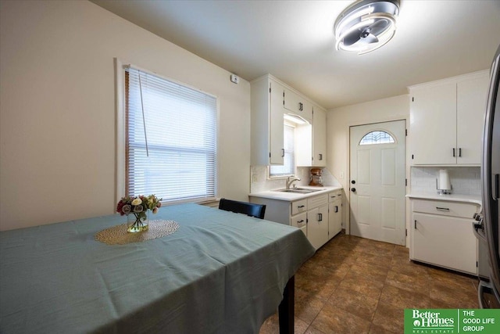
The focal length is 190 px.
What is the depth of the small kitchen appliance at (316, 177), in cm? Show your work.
Edges: (315, 167), (315, 186)
True size ≈ 38.9 cm
Size in pixels = 186 - 167 = 19 px
Depth = focal length × true size / size in pixels = 190 × 38.9 / 19 = 389.0 cm
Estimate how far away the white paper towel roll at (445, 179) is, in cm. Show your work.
Edges: (444, 169), (444, 190)
True size ≈ 28.7 cm
Size in pixels = 190 - 169 = 21 px
Depth = focal length × true size / size in pixels = 190 × 28.7 / 21 = 259.7 cm
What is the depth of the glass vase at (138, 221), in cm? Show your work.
Edges: (127, 222), (148, 222)
True size ≈ 12.4 cm
Size in pixels = 148 - 127 = 21 px
Depth = focal length × true size / size in pixels = 190 × 12.4 / 21 = 112.2 cm
